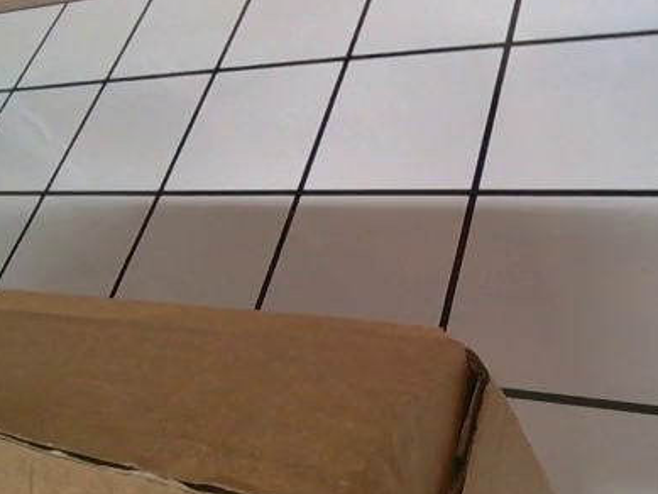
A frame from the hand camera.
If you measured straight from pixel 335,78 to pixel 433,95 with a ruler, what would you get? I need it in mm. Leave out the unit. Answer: 69
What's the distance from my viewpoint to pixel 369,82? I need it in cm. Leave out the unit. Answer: 40.0
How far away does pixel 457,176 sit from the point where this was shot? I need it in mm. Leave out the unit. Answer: 335
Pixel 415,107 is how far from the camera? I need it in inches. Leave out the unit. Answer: 14.7
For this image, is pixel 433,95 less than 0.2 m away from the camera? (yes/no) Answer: no
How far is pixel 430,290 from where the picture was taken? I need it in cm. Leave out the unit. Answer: 30.6
